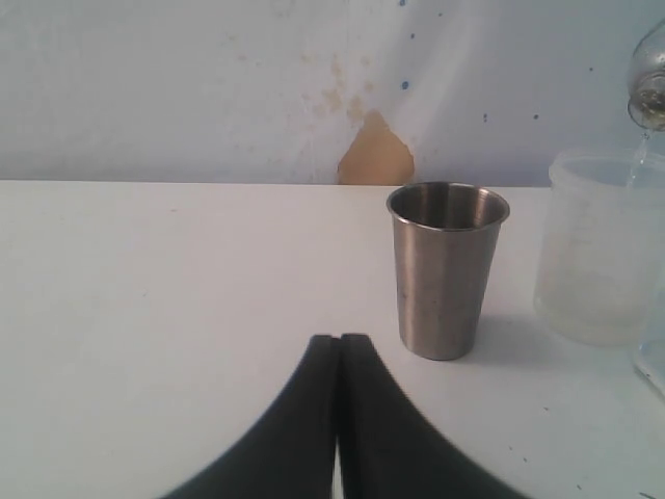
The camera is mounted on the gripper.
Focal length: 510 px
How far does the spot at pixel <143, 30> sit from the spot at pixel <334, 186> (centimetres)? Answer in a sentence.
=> The 3D distance between the spot at pixel <334, 186> and the spot at pixel <143, 30> comes to 32.2 centimetres.
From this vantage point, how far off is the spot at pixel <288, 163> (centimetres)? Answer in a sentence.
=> In this image, the depth of the spot at pixel <288, 163> is roughly 74.4 centimetres.
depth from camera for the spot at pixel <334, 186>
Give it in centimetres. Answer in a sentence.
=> Seen from the camera, the spot at pixel <334, 186> lies at a depth of 74.1 centimetres.
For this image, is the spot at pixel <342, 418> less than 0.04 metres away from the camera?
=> no
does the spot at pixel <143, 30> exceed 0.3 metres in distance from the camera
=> yes
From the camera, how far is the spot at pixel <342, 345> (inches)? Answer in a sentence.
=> Seen from the camera, the spot at pixel <342, 345> lies at a depth of 4.3 inches.
